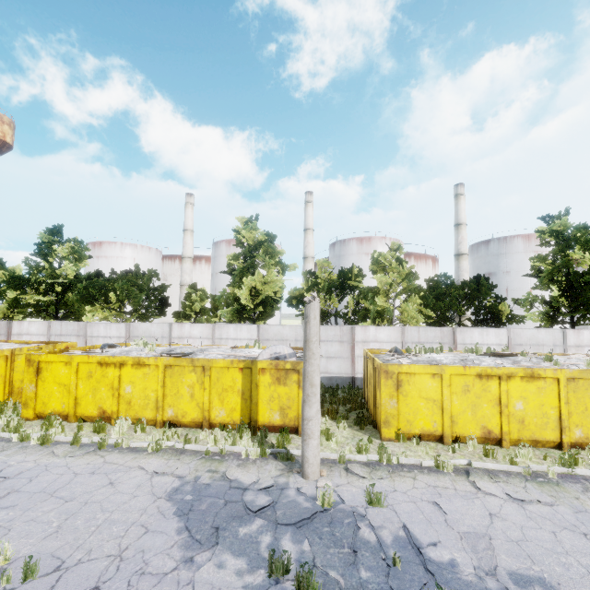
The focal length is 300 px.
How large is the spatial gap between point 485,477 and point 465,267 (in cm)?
4363

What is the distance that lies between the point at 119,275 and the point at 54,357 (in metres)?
12.4

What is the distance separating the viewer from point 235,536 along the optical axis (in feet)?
18.5

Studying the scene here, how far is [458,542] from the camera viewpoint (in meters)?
5.62

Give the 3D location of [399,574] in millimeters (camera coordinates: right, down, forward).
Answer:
(1728, 4620, 4871)

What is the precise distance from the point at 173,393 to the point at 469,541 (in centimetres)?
974

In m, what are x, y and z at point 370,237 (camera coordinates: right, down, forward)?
(12.10, -9.28, 47.50)

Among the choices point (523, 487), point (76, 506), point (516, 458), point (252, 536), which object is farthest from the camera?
point (516, 458)

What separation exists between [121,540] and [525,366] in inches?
509

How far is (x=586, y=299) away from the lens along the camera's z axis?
17.7 m

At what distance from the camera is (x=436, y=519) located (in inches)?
247

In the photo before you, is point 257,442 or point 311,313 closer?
point 311,313

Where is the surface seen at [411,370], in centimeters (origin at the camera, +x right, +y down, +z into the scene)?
(406, 261, 1026)

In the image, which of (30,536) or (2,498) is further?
(2,498)

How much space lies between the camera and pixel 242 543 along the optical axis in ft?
17.9

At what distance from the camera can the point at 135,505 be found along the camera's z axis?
6613 mm

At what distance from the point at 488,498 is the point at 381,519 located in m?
2.89

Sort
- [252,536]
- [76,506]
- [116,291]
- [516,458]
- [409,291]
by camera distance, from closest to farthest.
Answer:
[252,536] → [76,506] → [516,458] → [409,291] → [116,291]

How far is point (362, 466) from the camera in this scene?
841cm

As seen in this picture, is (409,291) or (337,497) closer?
(337,497)

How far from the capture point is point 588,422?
9.59m

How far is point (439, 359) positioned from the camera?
38.5ft

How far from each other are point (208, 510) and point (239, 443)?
2916 millimetres
